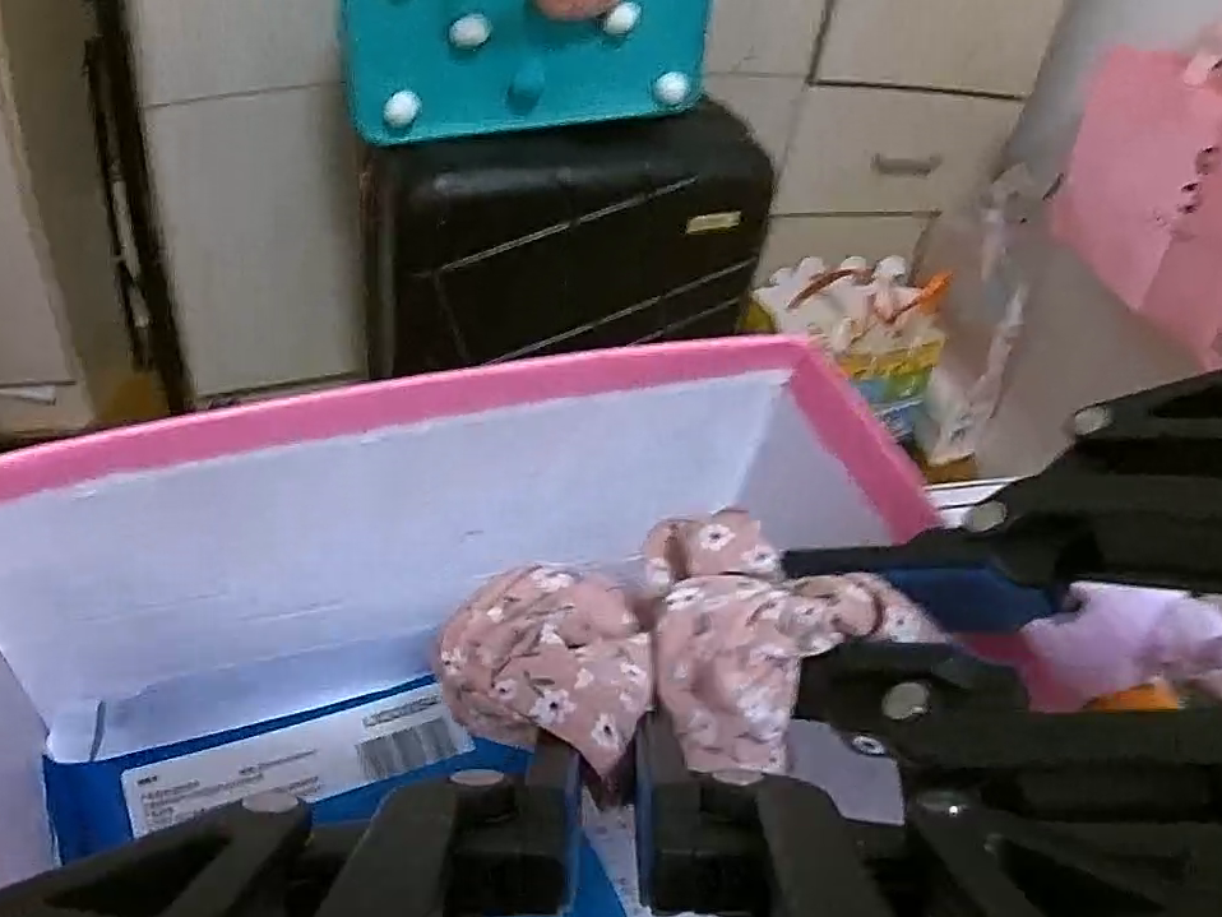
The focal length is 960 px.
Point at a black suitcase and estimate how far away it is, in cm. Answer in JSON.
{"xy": [610, 234], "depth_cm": 78.2}
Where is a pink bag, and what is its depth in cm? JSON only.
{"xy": [1198, 181], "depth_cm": 78.1}
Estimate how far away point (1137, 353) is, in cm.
97.8
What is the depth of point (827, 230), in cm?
116.1
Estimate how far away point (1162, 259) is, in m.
0.838
